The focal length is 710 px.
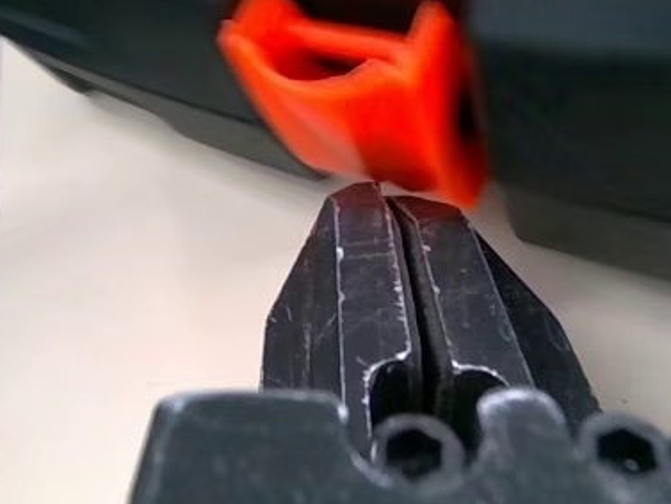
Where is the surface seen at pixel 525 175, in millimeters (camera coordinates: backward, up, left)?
(-81, 9, -22)

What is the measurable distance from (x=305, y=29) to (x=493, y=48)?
0.025 metres

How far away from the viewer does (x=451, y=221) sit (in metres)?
0.085

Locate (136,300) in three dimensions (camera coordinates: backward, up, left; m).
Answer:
(-0.137, -0.009, 0.038)

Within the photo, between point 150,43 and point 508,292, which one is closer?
point 508,292

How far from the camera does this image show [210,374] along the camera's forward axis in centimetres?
12.4

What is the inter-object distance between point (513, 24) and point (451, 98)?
15 millimetres

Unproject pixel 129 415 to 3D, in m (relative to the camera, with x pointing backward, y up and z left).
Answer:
(-0.125, -0.028, 0.036)

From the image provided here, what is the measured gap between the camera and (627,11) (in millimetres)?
58

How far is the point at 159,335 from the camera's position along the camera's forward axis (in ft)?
0.430

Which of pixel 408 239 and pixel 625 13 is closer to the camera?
pixel 625 13

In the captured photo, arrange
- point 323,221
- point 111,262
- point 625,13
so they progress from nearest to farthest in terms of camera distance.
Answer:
point 625,13 → point 323,221 → point 111,262

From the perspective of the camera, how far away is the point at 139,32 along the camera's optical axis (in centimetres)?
9.9

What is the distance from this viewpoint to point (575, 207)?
0.084 metres

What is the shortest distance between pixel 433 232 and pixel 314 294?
0.019m

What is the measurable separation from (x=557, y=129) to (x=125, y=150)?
0.112 meters

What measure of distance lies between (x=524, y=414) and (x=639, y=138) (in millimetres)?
32

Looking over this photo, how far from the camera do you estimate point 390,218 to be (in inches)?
3.25

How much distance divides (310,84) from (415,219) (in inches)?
0.84

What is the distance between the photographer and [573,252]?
3.99 inches

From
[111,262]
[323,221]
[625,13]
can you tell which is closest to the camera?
[625,13]

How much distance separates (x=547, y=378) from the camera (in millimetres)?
65
